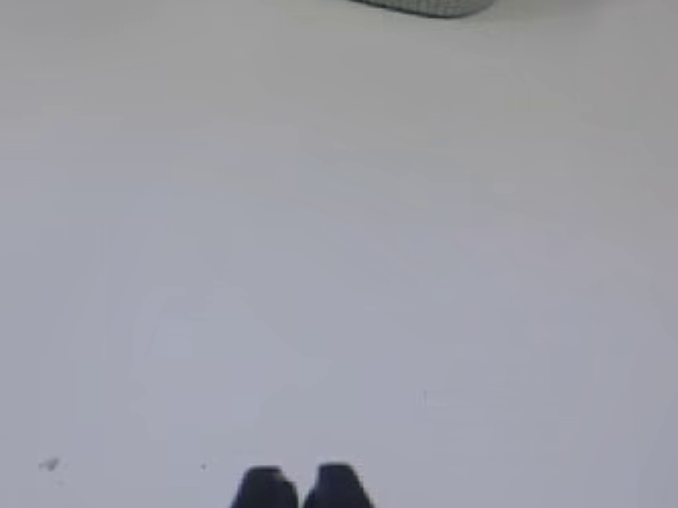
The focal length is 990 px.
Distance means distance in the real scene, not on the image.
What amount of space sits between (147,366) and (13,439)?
58 millimetres

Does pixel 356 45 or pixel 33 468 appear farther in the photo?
pixel 356 45

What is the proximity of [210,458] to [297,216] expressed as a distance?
5.14 inches

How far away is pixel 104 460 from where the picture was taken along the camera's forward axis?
1.198 ft

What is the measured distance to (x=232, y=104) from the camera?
0.51m

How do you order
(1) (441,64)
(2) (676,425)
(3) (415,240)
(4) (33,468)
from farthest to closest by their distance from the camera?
1. (1) (441,64)
2. (3) (415,240)
3. (2) (676,425)
4. (4) (33,468)

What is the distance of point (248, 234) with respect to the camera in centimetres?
44.5

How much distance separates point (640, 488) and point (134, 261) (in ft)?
0.74

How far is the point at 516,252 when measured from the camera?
1.472ft

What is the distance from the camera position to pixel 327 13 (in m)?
0.56

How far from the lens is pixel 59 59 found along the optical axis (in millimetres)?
521

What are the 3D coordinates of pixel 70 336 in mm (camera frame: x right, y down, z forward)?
(-109, 33, 400)

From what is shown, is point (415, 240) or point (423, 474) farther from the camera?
point (415, 240)

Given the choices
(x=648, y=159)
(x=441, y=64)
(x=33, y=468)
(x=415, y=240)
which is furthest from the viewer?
(x=441, y=64)

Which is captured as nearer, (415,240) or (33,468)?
(33,468)

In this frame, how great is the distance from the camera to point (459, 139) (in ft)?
1.64

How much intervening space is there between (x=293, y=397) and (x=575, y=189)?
18.1cm

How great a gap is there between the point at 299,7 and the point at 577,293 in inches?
9.37

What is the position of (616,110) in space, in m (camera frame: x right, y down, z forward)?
(0.142, -0.073, 0.521)

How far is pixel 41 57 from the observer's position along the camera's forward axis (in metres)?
0.52

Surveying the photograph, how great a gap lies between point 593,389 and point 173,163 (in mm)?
217

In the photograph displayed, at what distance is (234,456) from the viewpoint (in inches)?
14.57

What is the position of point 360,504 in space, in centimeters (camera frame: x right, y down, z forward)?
(0.2, 2.6, 10.2)
